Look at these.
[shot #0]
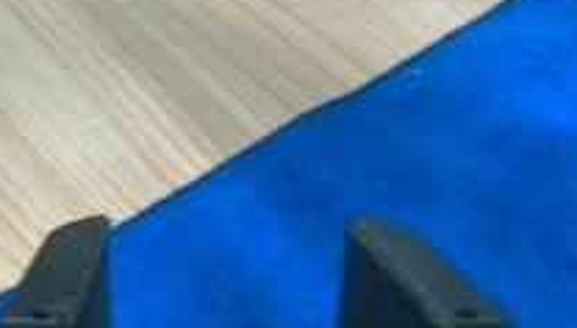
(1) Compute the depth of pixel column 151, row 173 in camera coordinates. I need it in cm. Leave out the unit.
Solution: 17.4
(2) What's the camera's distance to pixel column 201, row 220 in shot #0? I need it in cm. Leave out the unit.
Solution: 16.3
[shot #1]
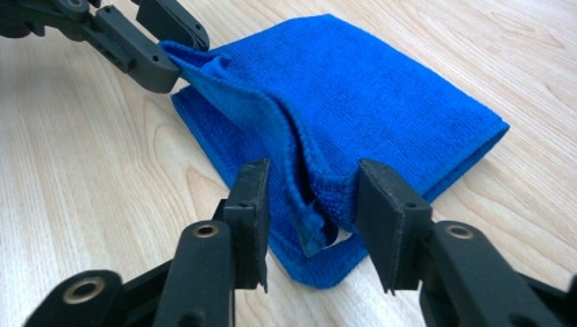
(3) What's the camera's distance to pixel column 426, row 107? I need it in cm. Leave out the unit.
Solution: 16.2
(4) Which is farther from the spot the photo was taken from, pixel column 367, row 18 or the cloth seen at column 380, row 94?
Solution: pixel column 367, row 18
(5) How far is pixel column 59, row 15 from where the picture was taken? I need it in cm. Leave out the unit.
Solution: 13.1
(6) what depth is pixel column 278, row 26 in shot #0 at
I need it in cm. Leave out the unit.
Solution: 21.8
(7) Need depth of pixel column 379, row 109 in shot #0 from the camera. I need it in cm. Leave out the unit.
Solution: 19.4
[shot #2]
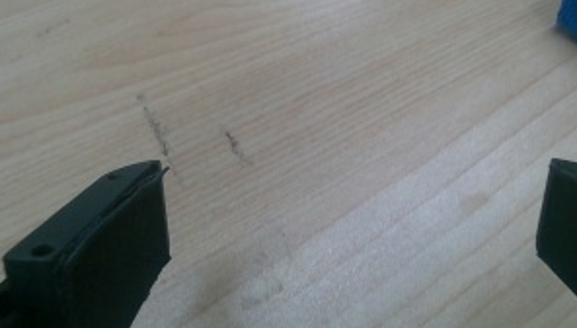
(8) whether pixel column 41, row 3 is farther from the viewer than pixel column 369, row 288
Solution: yes
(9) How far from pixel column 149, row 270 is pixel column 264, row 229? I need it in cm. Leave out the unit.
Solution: 4.8
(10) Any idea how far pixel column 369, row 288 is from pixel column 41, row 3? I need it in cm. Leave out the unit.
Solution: 17.9
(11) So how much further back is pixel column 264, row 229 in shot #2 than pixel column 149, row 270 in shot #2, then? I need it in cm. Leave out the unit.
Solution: 4.3
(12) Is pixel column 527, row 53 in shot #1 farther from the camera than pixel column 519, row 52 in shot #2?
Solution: yes
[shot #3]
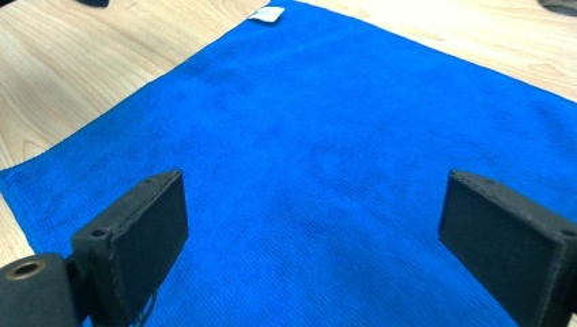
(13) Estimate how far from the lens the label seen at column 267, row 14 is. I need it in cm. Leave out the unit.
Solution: 28.5
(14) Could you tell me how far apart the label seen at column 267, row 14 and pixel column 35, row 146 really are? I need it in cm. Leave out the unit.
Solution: 23.0
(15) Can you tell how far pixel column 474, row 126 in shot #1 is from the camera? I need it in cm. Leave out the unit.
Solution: 15.1
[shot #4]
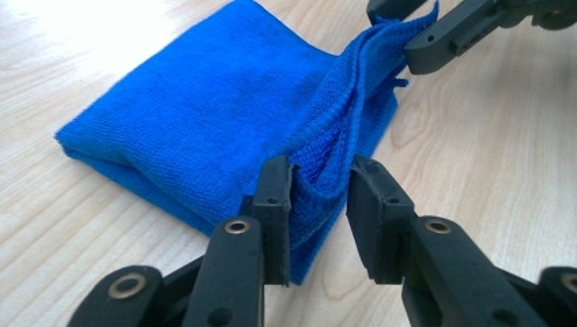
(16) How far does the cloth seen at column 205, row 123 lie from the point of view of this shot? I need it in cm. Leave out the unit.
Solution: 14.8
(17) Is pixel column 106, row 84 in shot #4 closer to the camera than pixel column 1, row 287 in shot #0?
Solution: no
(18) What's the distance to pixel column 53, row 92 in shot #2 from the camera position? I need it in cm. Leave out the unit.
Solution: 16.1
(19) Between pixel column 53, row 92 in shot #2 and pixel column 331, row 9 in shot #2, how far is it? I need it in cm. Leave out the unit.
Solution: 11.3
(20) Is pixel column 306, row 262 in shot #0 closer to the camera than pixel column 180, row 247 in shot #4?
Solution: no
